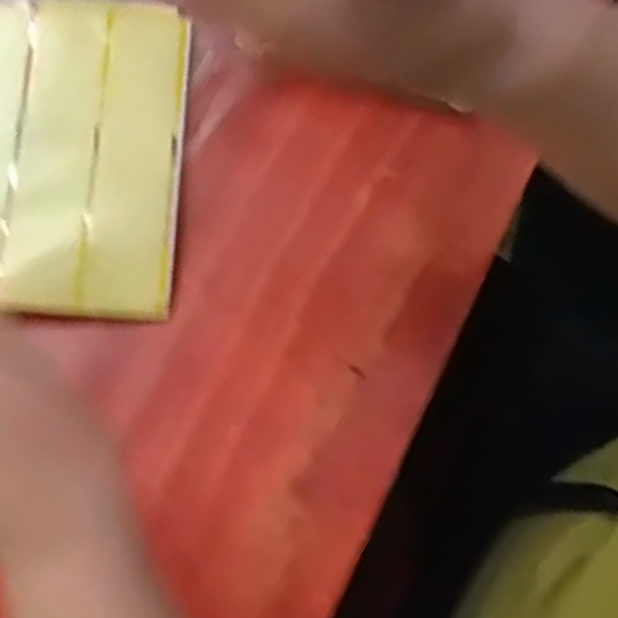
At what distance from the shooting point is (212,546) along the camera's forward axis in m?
0.383

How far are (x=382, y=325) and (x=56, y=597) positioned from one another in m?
0.237

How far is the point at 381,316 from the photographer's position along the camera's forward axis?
0.421 meters

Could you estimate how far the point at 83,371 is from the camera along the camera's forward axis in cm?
39.2

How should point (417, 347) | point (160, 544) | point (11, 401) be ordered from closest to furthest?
1. point (11, 401)
2. point (160, 544)
3. point (417, 347)

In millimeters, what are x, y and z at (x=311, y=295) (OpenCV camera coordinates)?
(1, -7, 421)

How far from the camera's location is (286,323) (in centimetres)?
41.6

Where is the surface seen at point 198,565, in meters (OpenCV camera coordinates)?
(-0.052, 0.117, 0.379)

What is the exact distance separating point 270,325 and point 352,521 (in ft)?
0.333

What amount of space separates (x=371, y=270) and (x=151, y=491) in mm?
156

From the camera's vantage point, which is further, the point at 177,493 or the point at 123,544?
the point at 177,493

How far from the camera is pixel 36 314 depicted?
0.385 meters

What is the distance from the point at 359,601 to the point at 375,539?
0.150 feet

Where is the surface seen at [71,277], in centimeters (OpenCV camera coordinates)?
(-11.8, -1.6, 39.4)

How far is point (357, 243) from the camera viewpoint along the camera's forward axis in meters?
0.430

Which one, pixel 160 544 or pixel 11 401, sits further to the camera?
pixel 160 544

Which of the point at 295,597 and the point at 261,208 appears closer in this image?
the point at 295,597

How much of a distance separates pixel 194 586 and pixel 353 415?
0.355 ft

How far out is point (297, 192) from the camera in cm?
42.8

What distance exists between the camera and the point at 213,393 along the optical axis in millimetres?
404

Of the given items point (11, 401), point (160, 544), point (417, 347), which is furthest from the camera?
point (417, 347)

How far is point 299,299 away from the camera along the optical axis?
0.420 meters

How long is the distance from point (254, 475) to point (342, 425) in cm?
4.9
